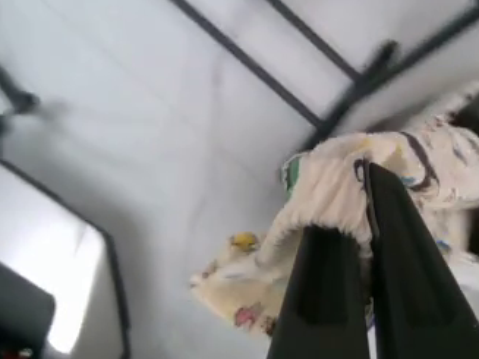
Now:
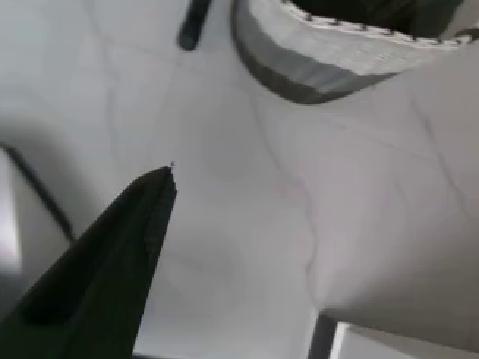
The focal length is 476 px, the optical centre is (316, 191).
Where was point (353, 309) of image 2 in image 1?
out of view
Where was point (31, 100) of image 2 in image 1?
[134, 182]
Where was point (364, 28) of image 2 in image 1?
[478, 257]
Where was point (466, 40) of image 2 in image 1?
out of view
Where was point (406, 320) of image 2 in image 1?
out of view
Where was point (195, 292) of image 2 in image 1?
out of view
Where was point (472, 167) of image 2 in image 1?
out of view
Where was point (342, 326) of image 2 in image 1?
out of view
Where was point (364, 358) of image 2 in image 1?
out of view
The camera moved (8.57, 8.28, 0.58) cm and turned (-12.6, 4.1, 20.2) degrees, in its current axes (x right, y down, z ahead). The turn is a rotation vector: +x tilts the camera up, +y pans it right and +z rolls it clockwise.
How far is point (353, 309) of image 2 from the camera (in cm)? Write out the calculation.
In image 1: out of view, so can't triangulate
Depth ≈ 99.7 cm
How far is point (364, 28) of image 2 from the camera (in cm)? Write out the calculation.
In image 1: (478, 257)
Lens distortion: small
Without the rotation = (478, 257) rotated by (12.6, -4.1, -20.2) degrees = (437, 100)
Disparity in x = 437 - 364 = 73 px
Pixels from centre = 437 - 316 = 121 px
Depth = (focal length · move right - pixels from centre · move ahead) / disparity = (476 · 8.57 - 121 · 0.58) / 73 = (4079.32 - 70.18) / 73 = 4009.14 / 73 = 54.9 cm
